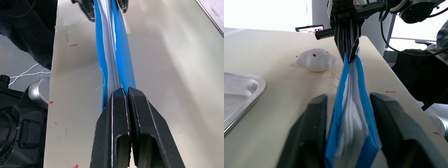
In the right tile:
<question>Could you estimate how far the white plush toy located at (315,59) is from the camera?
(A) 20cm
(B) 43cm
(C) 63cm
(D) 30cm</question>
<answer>D</answer>
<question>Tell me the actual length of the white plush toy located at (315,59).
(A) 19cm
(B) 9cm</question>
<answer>B</answer>
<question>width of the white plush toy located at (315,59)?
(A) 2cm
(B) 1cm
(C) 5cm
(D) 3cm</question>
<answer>C</answer>
